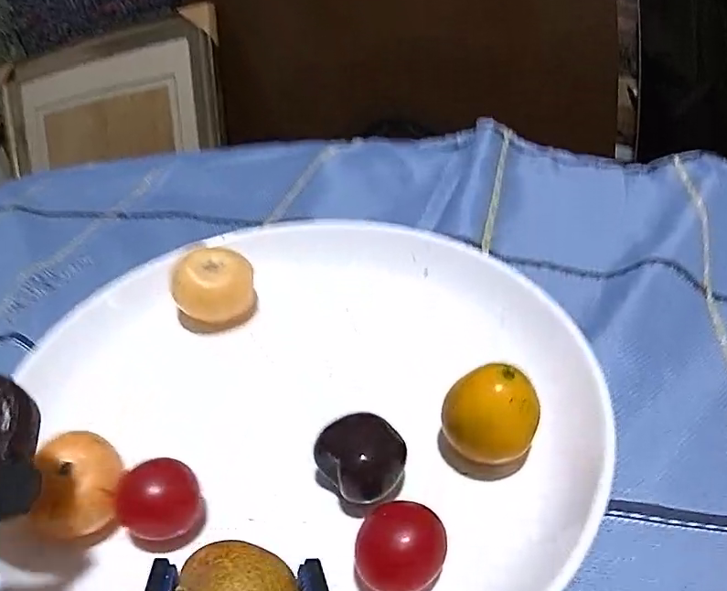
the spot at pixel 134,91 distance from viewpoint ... 117 cm
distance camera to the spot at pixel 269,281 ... 30 cm
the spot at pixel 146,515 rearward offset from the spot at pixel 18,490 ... 4 cm
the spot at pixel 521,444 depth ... 19 cm
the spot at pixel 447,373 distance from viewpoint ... 25 cm
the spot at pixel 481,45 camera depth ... 103 cm
